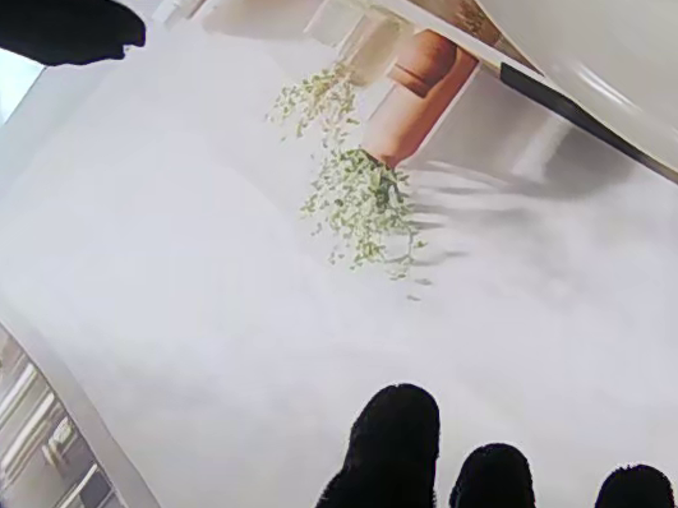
**Question:** I'd like the distance from the camera to the surface at (529, 346).
(A) 0.442 metres
(B) 0.299 metres
(C) 0.202 metres
(D) 0.654 metres
**Answer:** (D)

**Question:** Which is at a greater distance from the camera, the surface at (225, 27) or the surface at (567, 361)?
(A) the surface at (567, 361)
(B) the surface at (225, 27)
**Answer:** (B)

**Question:** depth check: the surface at (669, 69) vs the surface at (276, 493), which is farther
(A) the surface at (669, 69)
(B) the surface at (276, 493)
**Answer:** (B)

**Question:** How far back from the lens is the surface at (674, 0)?
(A) 0.308 metres
(B) 0.598 metres
**Answer:** (A)

**Question:** From the surface at (225, 27), how far is the surface at (674, 0)?
(A) 0.338 metres
(B) 0.538 metres
(C) 0.857 metres
**Answer:** (C)

